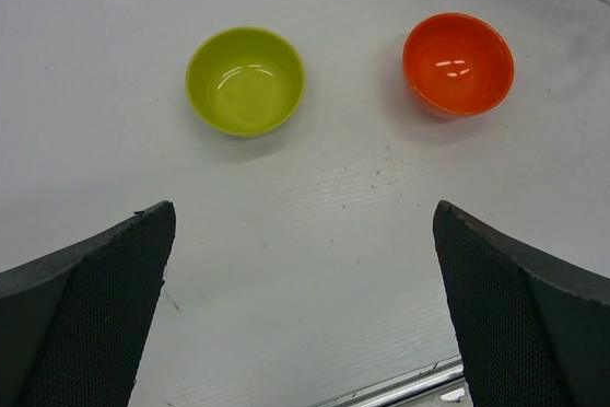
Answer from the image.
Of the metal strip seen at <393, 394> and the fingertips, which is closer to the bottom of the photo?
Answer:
the metal strip seen at <393, 394>
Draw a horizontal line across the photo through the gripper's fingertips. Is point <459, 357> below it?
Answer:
yes
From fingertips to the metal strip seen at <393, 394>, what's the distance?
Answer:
304 millimeters
